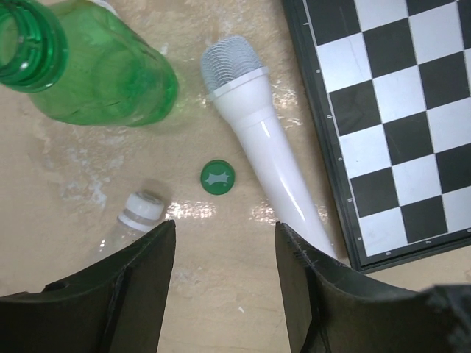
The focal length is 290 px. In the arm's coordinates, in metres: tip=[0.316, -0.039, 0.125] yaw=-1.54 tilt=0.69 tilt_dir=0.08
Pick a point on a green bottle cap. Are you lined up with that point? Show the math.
Green bottle cap: at (218, 174)
Spot straight below the gripper: (234, 187)
Error right in the image ≈ -0.014 m
Error up in the image ≈ 0.013 m
Image right, in the arm's axes = (cos(yaw), sin(yaw)) = (cos(-1.54), sin(-1.54)) = (0.031, -1.000)
Image up, in the arm's axes = (-sin(yaw), cos(yaw)) = (1.000, 0.031)
Move = error right · image right + error up · image up = -0.014 · (0.031, -1.000) + 0.013 · (1.000, 0.031) = (0.013, 0.014) m
New position = tip + move = (0.316, -0.039) + (0.013, 0.014) = (0.329, -0.025) m
Length of the move = √(0.013² + 0.014²) = 0.019 m
Lined up (within 0.02 m)? 0.019 < 0.02, so yes
